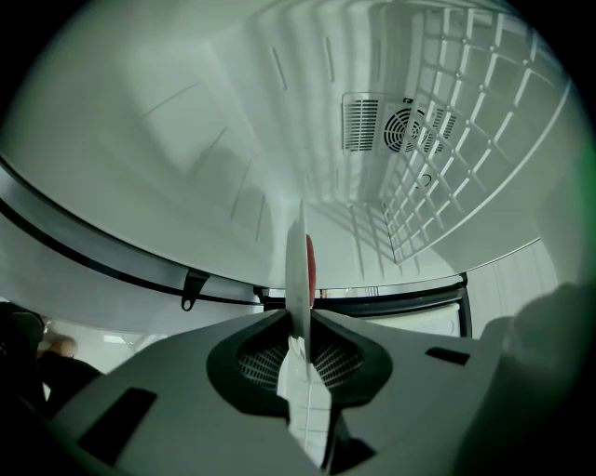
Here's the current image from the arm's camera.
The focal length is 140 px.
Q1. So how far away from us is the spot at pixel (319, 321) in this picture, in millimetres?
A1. 85 mm

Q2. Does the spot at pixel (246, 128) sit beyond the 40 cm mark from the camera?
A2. no

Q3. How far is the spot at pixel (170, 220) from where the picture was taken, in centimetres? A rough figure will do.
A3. 9 cm

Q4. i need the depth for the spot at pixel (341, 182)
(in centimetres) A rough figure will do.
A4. 28 cm

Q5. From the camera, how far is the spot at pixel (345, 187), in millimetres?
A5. 291 mm

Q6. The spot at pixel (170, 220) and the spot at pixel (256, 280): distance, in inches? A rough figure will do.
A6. 6 in

